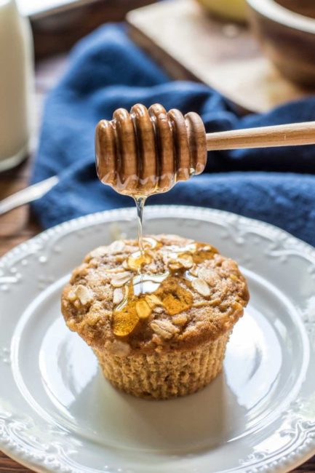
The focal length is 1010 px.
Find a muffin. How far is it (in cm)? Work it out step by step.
Location: (156, 313)
Edges: (62, 301), (235, 322)
Apparent size = sqrt((235 - 62)**2 + (322 - 301)**2) = 174 px
Real size ~ 6.9 cm
Distance = focal length * real size / apparent size = 1010 * 6.9 / 174 = 40.1 cm
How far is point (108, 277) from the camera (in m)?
0.41
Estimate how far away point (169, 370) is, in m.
0.40
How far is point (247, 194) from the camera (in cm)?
50.0
